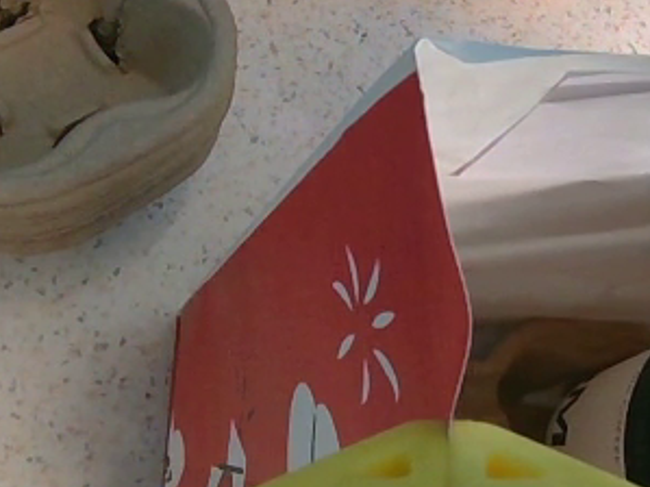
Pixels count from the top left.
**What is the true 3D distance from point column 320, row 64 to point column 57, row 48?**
That's roughly 0.123 meters.

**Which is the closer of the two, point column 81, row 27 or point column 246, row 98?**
Going with point column 81, row 27.

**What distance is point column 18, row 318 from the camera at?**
Depth: 0.327 meters.

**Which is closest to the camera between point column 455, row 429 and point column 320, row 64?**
Looks like point column 455, row 429.

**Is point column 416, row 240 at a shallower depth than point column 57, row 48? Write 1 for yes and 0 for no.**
1

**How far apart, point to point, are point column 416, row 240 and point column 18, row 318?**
I get 0.253 meters.

